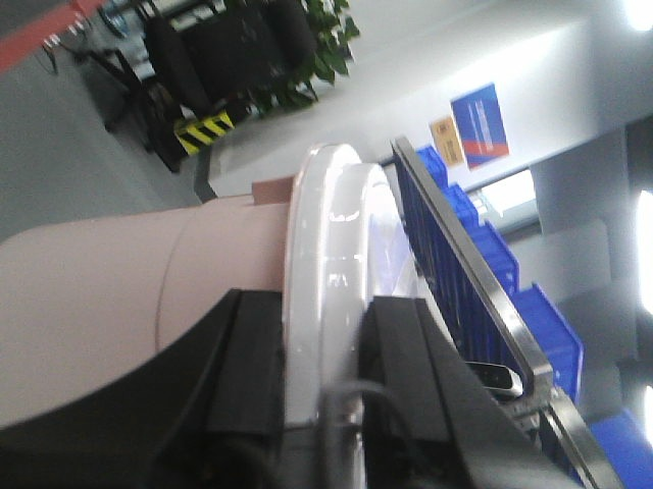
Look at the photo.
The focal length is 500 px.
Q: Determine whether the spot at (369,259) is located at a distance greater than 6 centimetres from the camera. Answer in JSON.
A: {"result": true}
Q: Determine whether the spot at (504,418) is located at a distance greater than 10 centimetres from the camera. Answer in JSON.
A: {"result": false}
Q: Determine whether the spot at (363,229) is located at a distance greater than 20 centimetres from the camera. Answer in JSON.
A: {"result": false}
